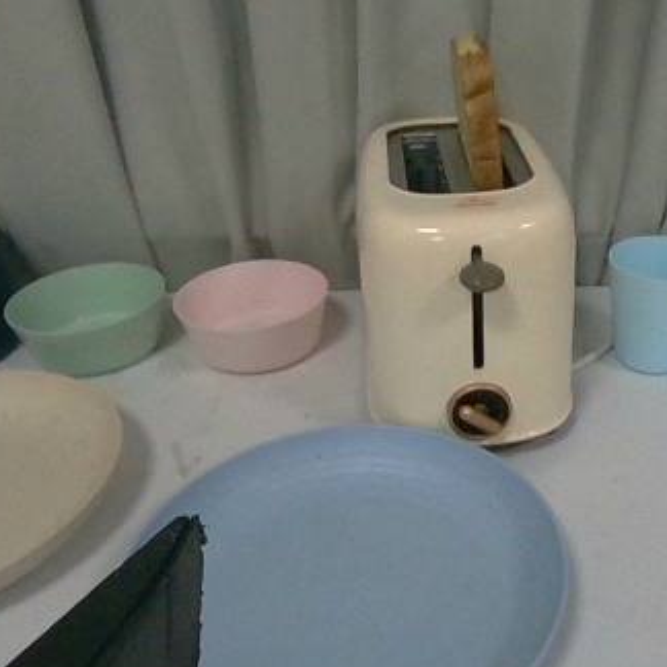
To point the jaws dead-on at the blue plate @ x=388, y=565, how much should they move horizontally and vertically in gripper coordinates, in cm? left 3.6 centimetres / down 25.6 centimetres
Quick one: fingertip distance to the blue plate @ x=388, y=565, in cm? 35.5 centimetres
